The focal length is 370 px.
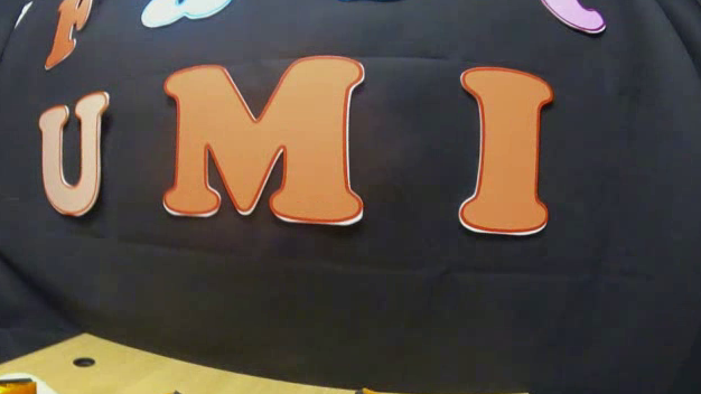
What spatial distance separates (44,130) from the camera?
0.61 meters

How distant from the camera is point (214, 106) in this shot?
0.58 meters

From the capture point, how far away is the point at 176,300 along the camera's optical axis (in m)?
0.61

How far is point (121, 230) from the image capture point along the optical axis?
60.4 cm

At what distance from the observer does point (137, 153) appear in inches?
23.44

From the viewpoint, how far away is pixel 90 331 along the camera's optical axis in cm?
63.0

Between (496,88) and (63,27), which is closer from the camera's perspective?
(496,88)

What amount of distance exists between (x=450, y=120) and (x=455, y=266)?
26.1cm

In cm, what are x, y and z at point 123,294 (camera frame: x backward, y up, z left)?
(-61.3, -22.7, 46.6)

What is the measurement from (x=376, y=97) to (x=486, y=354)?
533 millimetres

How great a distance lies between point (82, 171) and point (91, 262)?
22.9 centimetres

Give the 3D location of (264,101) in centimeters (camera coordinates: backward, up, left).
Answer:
(-56.9, 18.4, 13.5)

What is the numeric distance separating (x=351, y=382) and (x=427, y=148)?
49.0cm

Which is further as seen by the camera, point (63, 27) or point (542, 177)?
point (63, 27)

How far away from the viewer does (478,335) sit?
0.57m

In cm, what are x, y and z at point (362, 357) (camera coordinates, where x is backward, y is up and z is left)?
(-59.0, -32.3, -3.4)

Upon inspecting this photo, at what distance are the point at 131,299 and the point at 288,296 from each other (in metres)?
0.35

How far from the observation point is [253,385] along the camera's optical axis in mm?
580

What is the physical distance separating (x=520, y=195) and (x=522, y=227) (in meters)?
0.06

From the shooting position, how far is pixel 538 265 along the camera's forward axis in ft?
1.79
